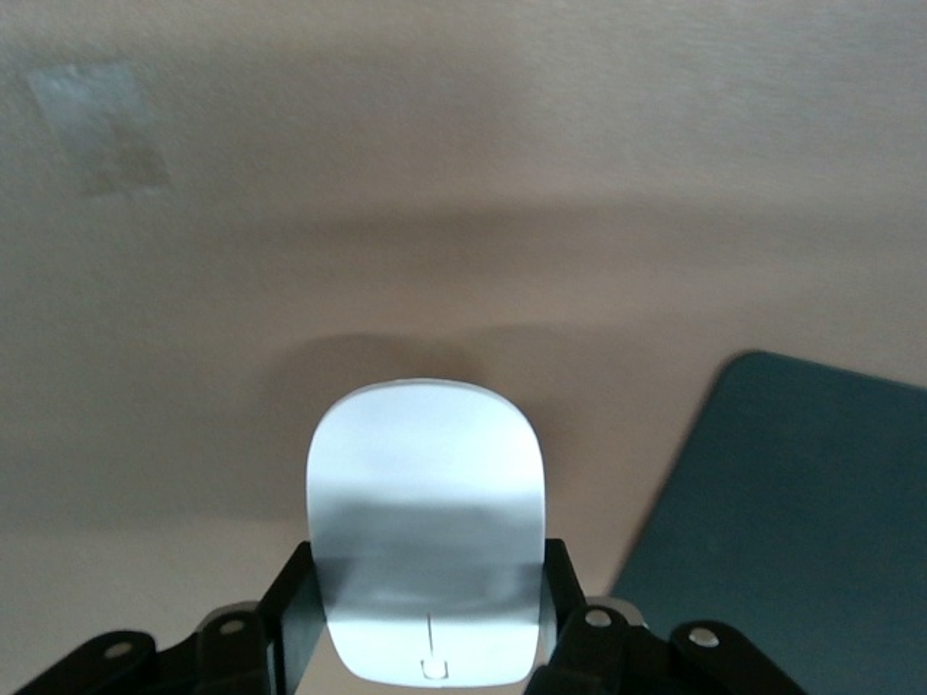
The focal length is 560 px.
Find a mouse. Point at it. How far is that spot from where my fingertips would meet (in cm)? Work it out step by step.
Where the fingertips would meet: pixel (432, 565), depth ≈ 16.4 cm
Mouse: pixel (426, 466), depth ≈ 13.2 cm
Ahead = object depth - fingertip depth = 13.2 - 16.4 = -3.2 cm
Right of the fingertips ≈ 0.1 cm
Down from the fingertips ≈ -3.6 cm
Total distance = sqrt(ahead^2 + right^2 + down^2) = sqrt((-3.2)^2 + 0.1^2 + (-3.6)^2) = 4.8 cm
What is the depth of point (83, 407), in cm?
17.1
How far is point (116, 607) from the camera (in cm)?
20.8
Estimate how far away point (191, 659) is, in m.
0.108
